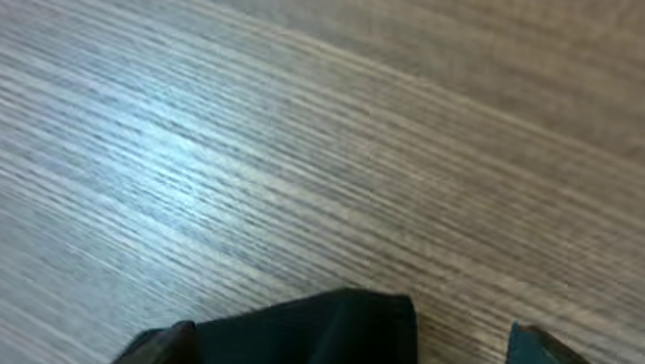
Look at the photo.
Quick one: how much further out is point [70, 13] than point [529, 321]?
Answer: 2.0 inches
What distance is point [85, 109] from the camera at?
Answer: 6.6 inches
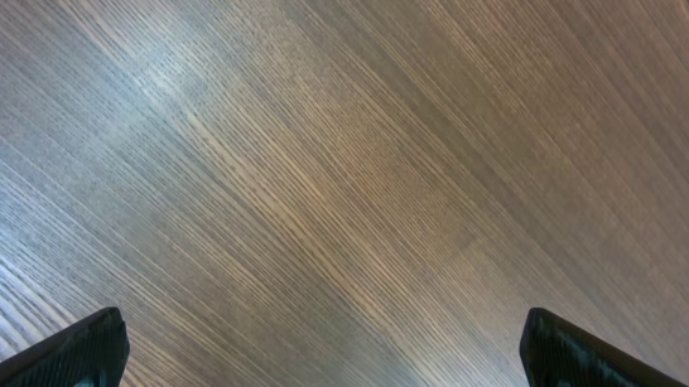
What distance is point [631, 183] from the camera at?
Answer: 13.7 inches
